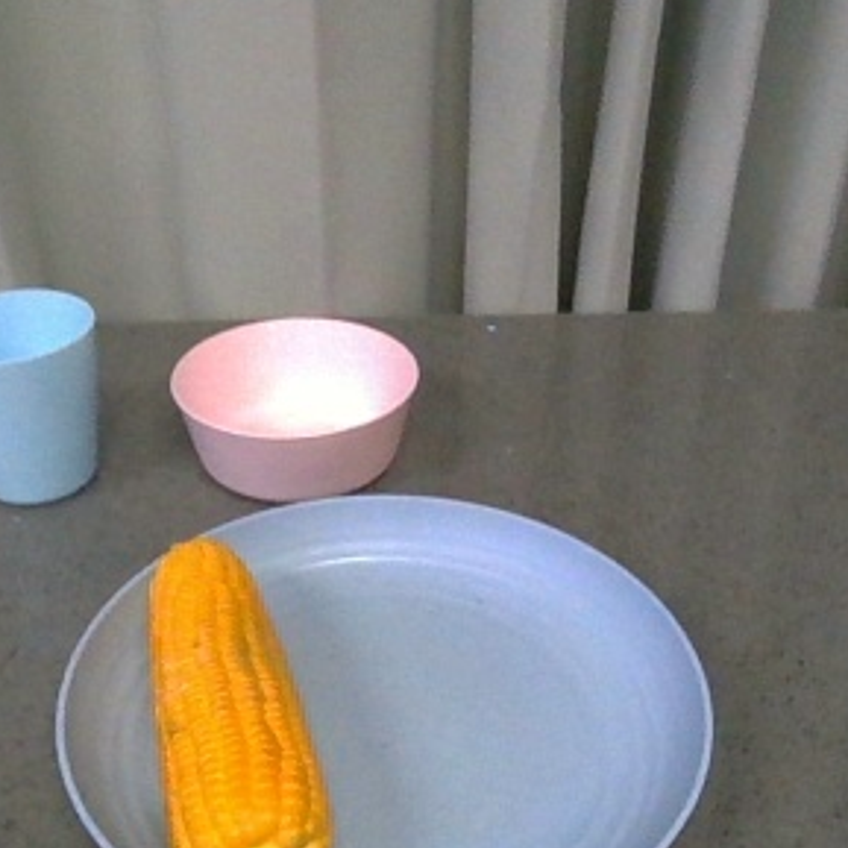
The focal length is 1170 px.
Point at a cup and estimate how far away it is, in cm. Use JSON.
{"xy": [13, 394], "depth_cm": 50.4}
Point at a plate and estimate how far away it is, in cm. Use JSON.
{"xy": [506, 705], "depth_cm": 42.3}
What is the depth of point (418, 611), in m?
0.466
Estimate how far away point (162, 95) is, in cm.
64.8
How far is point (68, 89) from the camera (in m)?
0.658
